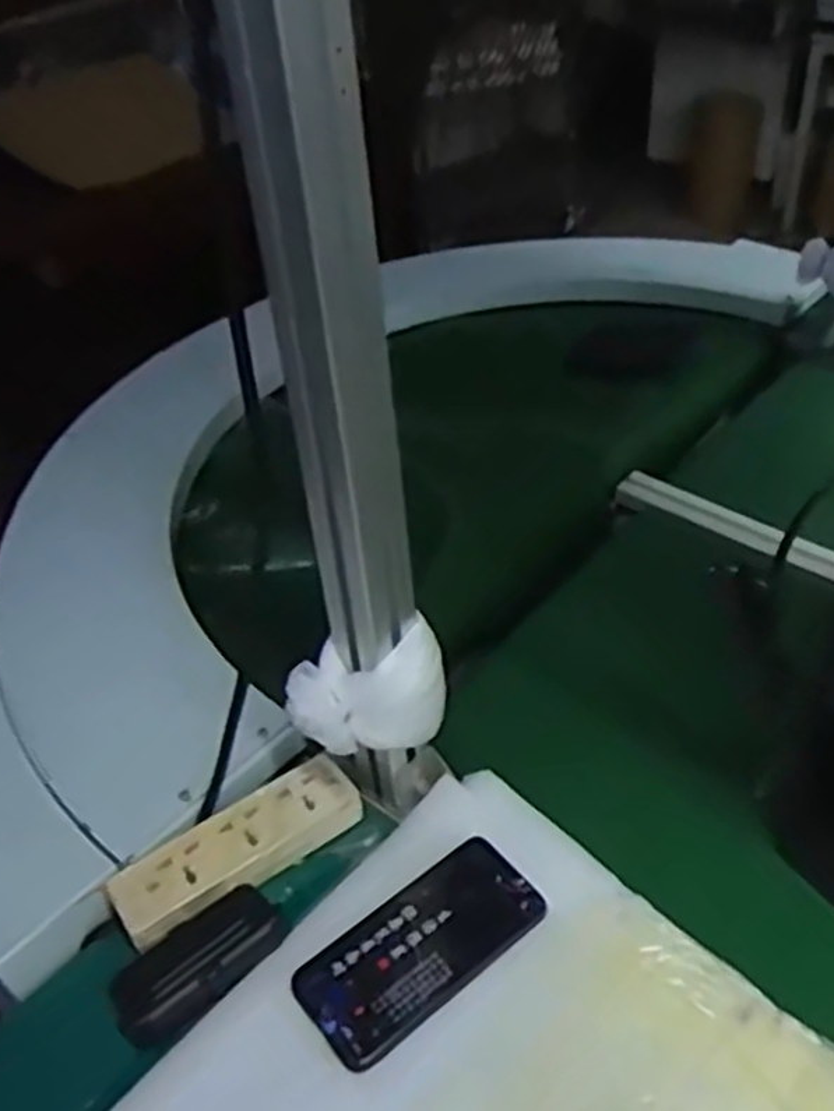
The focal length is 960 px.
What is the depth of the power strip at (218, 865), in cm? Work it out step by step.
Edges: (118, 919), (352, 782)
Real size across the view ≈ 18.6 cm
Apparent size = √((352 − 118)² + (919 − 782)²) = 271 px
Depth = focal length × real size ÷ apparent size = 960 × 18.6 ÷ 271 = 65.9 cm
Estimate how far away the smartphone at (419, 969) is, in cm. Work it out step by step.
Edges: (319, 1030), (515, 867)
Real size across the view ≈ 16.2 cm
Apparent size = √((515 − 319)² + (1030 − 867)²) = 255 px
Depth = focal length × real size ÷ apparent size = 960 × 16.2 ÷ 255 = 61.0 cm
